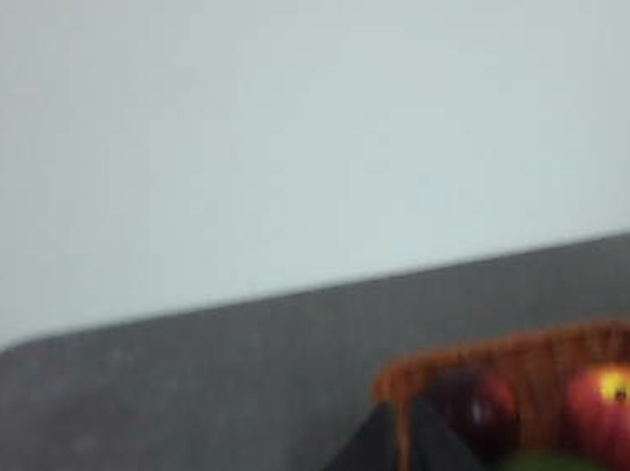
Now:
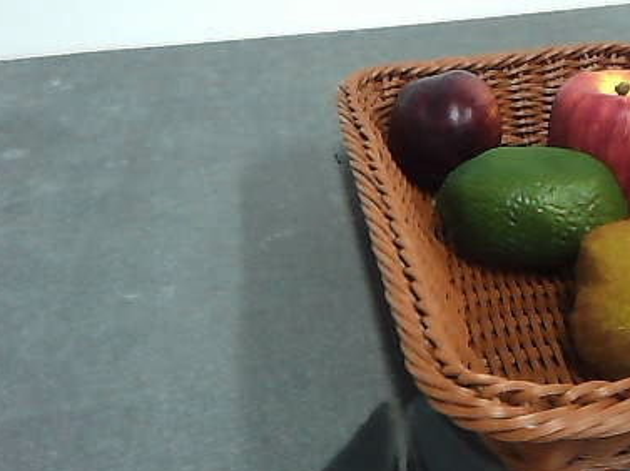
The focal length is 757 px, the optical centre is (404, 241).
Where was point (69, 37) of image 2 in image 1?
[128, 307]
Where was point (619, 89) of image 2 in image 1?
[617, 394]
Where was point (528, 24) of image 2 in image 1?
[536, 261]
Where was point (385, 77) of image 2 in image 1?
[414, 370]
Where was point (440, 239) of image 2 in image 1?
out of view
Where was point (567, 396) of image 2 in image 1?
out of view
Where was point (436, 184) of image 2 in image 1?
hidden
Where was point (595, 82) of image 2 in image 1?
[597, 384]
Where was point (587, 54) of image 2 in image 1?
[589, 335]
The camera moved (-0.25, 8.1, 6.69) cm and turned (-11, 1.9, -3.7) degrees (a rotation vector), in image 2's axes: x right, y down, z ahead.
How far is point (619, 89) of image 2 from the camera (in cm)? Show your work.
In image 1: (617, 394)
Lens distortion: small
With the camera's turn undone = (617, 394) rotated by (11, -1.9, 3.7) degrees = (581, 258)
Disparity in y = 258 - 89 = 169 px
Pixels from centre = 258 - 241 = 17 px
Depth = (focal length × move down - pixels from centre × move ahead) / disparity = (757 × 8.1 - 17 × 6.69) / 169 = (6131.7 - 113.73) / 169 = 6017.97 / 169 = 35.6 cm
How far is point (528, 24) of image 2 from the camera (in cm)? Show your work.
In image 1: (536, 261)
Lens distortion: small
With the camera's turn undone = (536, 261) rotated by (11, -1.9, 3.7) degrees = (515, 123)
Disparity in y = 123 - 24 = 99 px
Pixels from centre = 123 - 241 = -118 px
Depth = (focal length × move down - pixels from centre × move ahead) / disparity = (757 × 8.1 - (-118) × 6.69) / 99 = (6131.7 - (-789.42)) / 99 = 6921.12 / 99 = 69.9 cm
